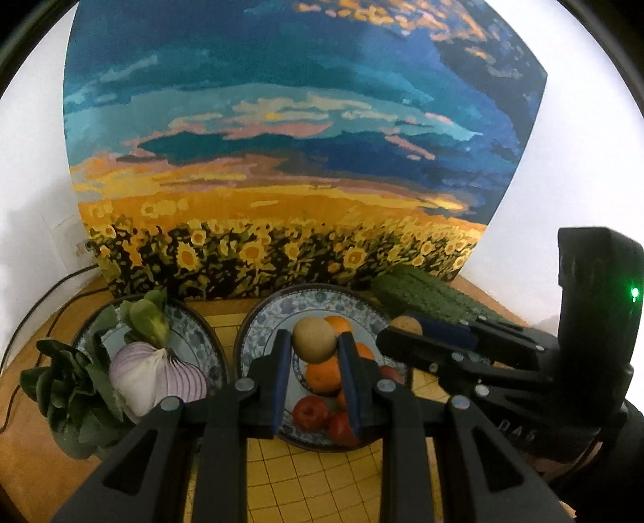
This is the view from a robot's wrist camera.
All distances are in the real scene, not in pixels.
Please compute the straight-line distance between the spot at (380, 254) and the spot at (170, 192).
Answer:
~22.6 cm.
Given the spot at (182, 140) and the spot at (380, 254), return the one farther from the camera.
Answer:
The spot at (380, 254).
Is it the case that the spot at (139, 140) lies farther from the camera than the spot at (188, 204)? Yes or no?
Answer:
No.
